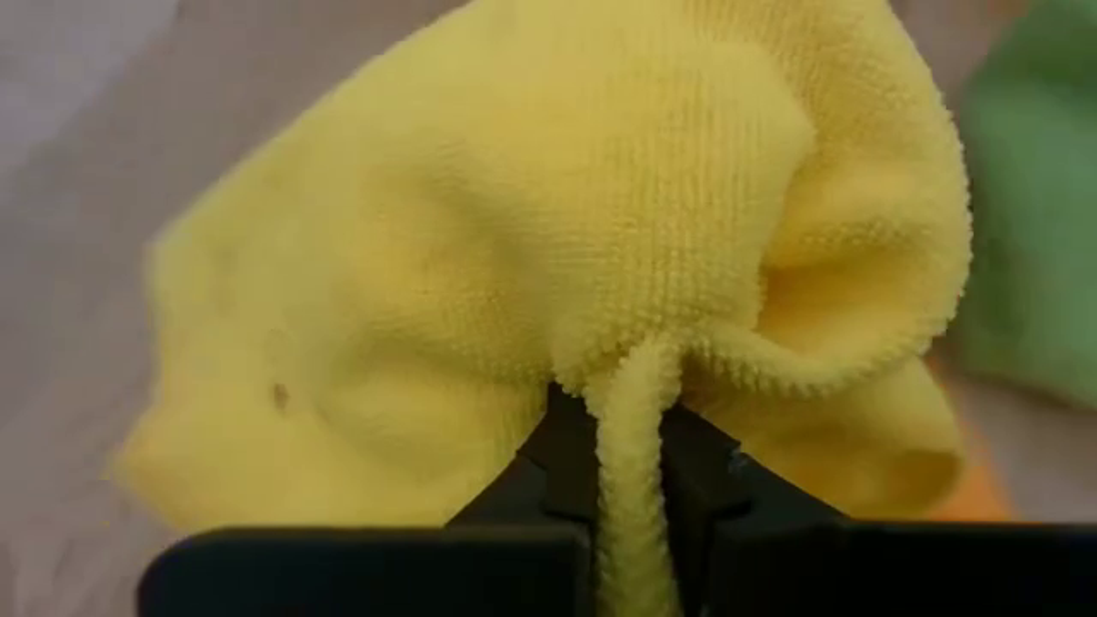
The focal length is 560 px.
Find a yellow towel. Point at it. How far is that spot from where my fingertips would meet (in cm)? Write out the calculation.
Where the fingertips would meet: at (604, 411), depth ≈ 11.0 cm
Yellow towel: at (619, 197), depth ≈ 8.8 cm
Ahead = object depth - fingertip depth = 8.8 - 11.0 = -2.2 cm
Right of the fingertips ≈ 0.0 cm
Down from the fingertips ≈ -3.8 cm
Straight-line distance = √(ahead² + right² + down²) = √((-2.2)² + 0.0² + (-3.8)²) = 4.4 cm
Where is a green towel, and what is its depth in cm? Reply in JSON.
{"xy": [1022, 335], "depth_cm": 15.2}
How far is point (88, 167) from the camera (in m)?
0.159
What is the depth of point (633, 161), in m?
0.089
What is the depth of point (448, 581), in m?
0.035
